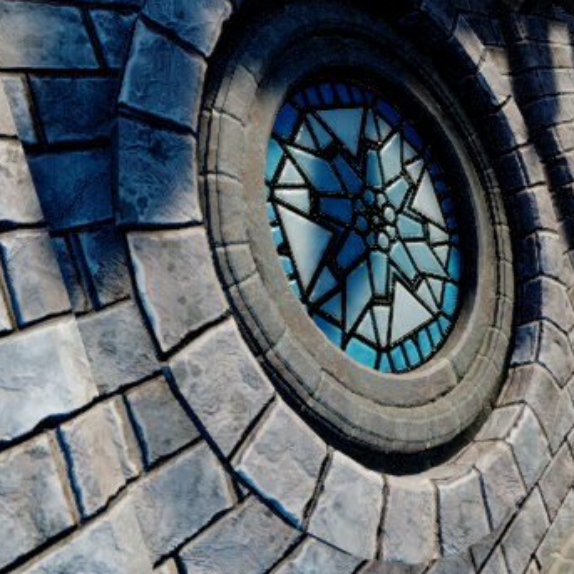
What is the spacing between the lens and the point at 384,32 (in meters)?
2.31

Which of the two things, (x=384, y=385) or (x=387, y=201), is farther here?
(x=387, y=201)

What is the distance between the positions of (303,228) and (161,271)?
2.62 feet

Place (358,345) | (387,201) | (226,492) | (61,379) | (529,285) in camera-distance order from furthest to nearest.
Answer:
(529,285) → (387,201) → (358,345) → (226,492) → (61,379)

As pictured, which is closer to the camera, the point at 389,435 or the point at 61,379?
the point at 61,379

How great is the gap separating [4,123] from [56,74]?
0.23m

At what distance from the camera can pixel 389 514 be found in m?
1.71

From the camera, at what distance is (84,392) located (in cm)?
119

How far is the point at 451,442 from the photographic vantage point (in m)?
2.29

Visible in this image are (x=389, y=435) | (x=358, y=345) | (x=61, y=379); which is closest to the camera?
(x=61, y=379)

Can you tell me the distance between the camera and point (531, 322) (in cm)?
263

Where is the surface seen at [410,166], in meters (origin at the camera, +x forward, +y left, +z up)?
(2.55, -0.62, 0.60)

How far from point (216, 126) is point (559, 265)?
2.09m

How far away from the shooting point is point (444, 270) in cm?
258

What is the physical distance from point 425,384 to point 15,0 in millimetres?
1831

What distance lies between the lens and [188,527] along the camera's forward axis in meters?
1.38

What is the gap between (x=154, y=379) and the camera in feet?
4.50

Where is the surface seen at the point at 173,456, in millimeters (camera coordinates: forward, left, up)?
(1378, 245, -374)

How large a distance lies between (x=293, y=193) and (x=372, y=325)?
629mm

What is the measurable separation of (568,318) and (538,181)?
2.57 ft

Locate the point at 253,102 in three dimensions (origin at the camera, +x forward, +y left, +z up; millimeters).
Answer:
(1836, 113, 646)

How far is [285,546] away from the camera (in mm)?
1530

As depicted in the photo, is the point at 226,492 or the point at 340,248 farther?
the point at 340,248
